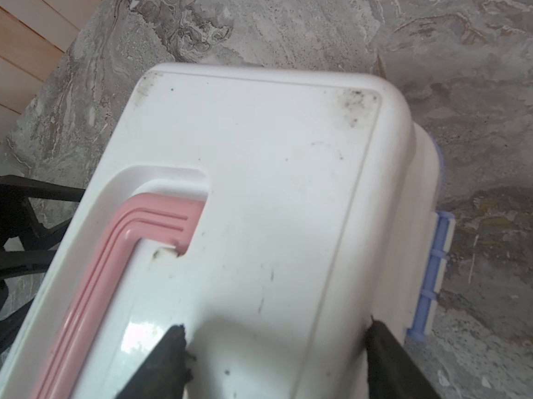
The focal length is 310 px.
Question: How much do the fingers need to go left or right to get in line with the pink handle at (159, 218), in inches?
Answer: Looks like 1.7 inches left.

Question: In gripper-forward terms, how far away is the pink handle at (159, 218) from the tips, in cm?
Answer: Close to 4.2 centimeters.

